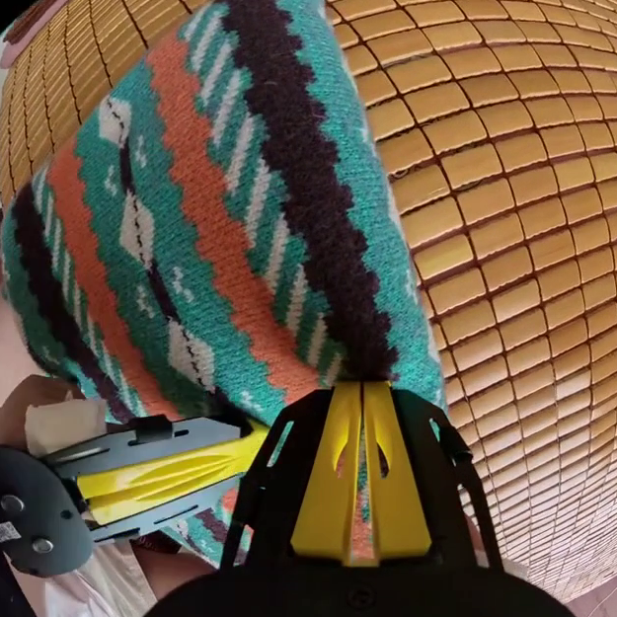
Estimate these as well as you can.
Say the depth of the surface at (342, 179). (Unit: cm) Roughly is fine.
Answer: 10 cm
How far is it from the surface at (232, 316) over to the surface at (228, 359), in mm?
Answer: 22 mm
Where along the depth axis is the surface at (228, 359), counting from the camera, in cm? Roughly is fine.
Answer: 13 cm
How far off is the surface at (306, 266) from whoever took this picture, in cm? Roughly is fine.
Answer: 11 cm
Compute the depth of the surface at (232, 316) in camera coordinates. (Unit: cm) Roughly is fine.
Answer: 13 cm
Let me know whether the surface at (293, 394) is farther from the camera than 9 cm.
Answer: Yes
